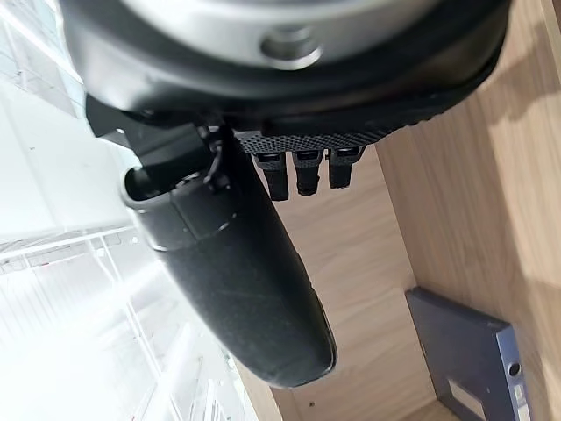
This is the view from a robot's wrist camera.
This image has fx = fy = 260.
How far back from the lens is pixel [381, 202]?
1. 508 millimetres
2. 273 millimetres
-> 1
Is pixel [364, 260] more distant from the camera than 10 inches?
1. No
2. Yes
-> 2
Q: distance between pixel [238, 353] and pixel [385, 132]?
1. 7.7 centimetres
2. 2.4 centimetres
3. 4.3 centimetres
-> 1
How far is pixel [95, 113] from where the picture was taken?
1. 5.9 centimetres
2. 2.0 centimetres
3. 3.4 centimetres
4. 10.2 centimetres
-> 1
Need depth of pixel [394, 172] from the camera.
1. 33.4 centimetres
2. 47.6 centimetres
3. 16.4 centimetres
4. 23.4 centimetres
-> 2
